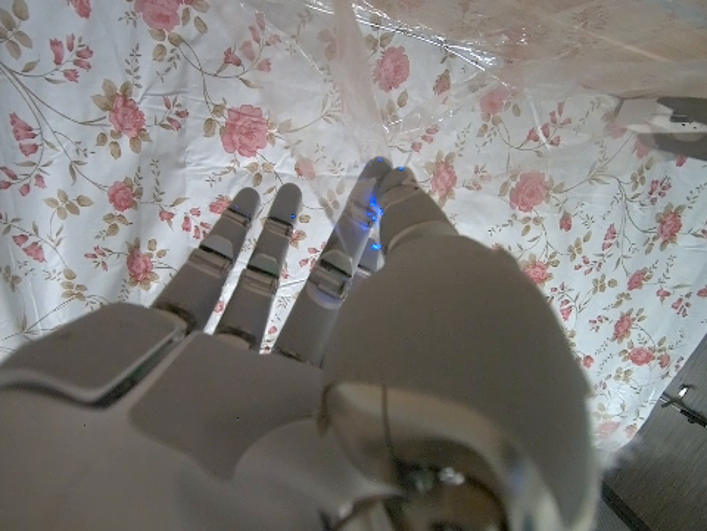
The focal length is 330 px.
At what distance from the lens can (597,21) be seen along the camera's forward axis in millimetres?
439

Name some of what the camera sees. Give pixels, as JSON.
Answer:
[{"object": "film", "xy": [458, 61]}]

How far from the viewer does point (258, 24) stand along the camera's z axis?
523mm

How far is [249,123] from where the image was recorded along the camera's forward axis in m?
0.564

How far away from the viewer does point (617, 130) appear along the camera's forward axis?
0.767 metres

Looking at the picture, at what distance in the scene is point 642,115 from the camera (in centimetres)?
71.2

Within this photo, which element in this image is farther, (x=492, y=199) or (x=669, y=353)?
(x=669, y=353)

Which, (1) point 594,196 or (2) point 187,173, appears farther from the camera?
(1) point 594,196

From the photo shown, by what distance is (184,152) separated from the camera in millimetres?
552

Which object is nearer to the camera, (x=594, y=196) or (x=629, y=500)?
(x=594, y=196)

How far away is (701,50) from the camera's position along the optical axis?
475 millimetres

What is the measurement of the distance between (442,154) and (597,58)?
9.63 inches

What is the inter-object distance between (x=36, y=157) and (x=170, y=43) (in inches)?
11.11

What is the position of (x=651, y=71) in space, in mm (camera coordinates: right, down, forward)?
(454, -275, 572)

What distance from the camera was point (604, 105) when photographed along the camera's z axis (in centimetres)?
74.1

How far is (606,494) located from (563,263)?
1.790 metres

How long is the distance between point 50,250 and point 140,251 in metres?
0.158

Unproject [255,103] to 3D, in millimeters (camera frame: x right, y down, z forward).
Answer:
(-172, -256, 556)
